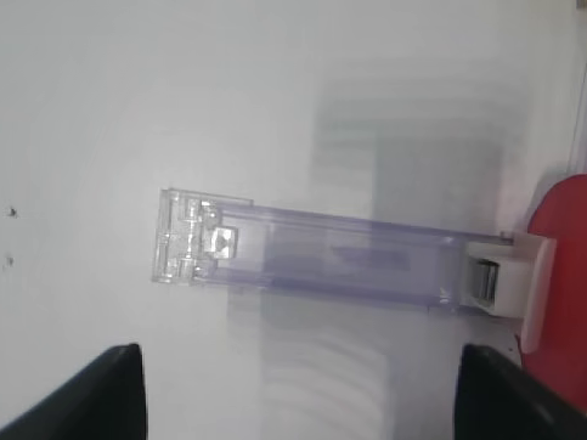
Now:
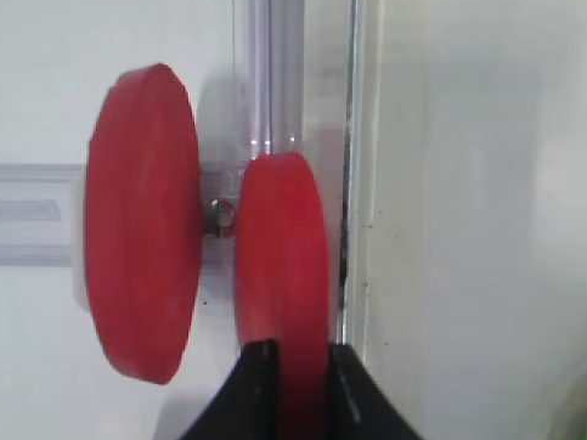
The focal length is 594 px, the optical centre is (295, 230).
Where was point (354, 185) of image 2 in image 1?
out of view
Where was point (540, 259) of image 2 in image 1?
out of view
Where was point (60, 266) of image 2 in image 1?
[397, 305]
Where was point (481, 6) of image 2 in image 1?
out of view
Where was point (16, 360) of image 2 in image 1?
[345, 378]
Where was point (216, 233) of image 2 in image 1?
hidden
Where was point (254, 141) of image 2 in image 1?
hidden
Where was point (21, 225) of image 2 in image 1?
[373, 268]
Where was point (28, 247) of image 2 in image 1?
[375, 286]
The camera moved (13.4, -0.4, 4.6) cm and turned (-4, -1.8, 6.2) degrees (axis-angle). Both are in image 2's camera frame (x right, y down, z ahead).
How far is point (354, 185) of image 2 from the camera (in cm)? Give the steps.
Same point in image 1: out of view, so can't triangulate
Estimated depth ~ 19.5 cm
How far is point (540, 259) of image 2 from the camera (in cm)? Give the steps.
Same point in image 1: out of view, so can't triangulate
Estimated depth ~ 19.8 cm
